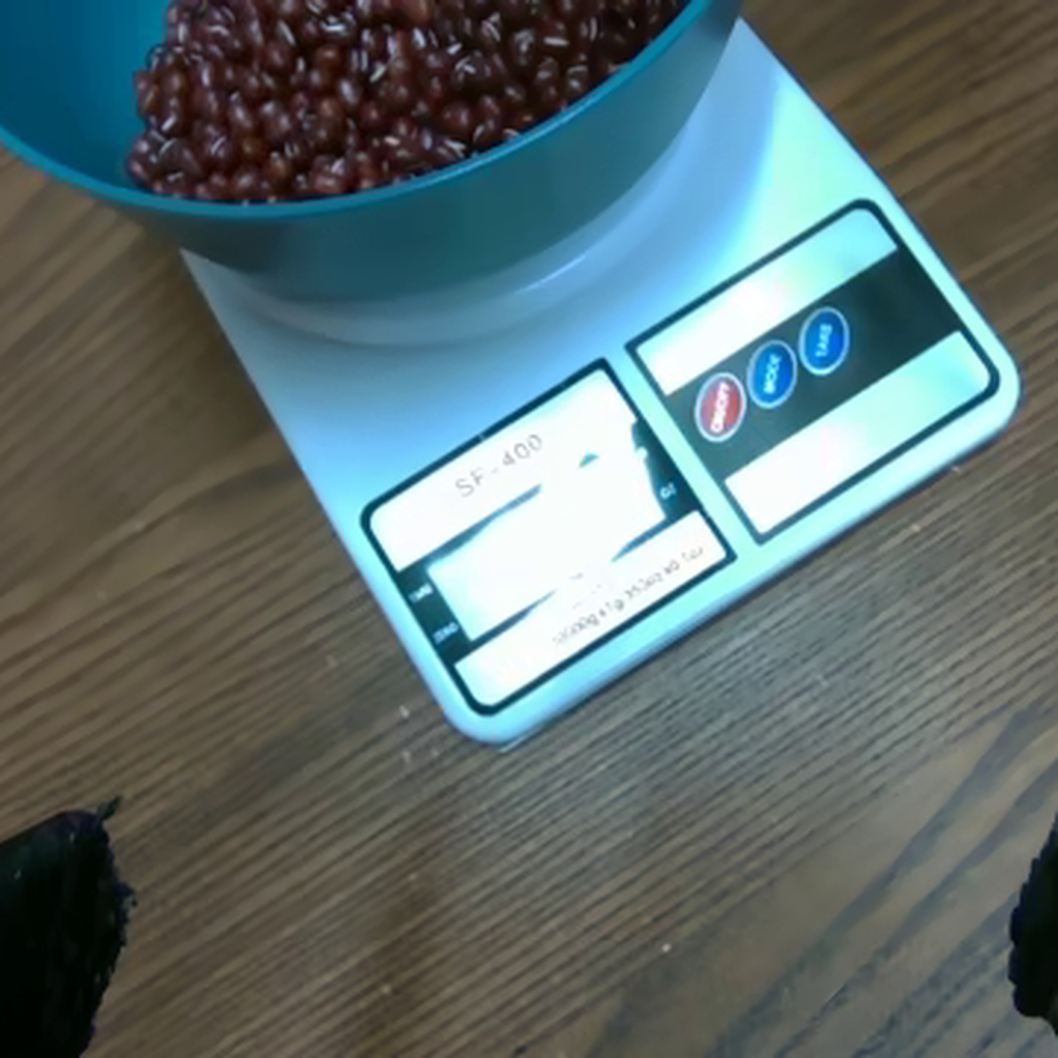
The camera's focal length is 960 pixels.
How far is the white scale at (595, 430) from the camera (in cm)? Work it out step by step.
Physical size ≈ 15.1 cm
Edges: (327, 516), (878, 177)
Apparent size = √((878 − 327)² + (516 − 177)²) = 647 px
Distance = focal length × physical size / apparent size = 960 × 15.1 / 647 = 22.4 cm
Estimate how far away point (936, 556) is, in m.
0.221
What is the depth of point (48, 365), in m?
0.261
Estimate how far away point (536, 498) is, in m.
0.217
